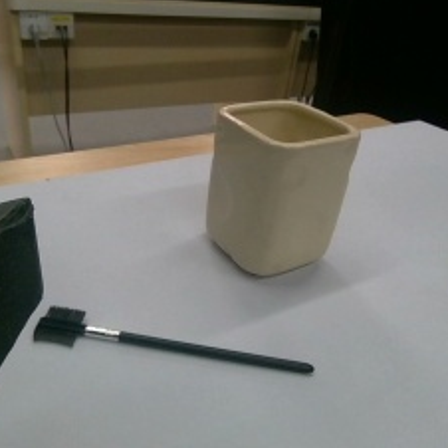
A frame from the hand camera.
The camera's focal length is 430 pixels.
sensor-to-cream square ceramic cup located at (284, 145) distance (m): 0.260
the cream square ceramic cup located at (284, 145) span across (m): 0.097
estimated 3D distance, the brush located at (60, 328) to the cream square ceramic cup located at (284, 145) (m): 0.174
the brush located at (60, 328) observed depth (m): 0.258
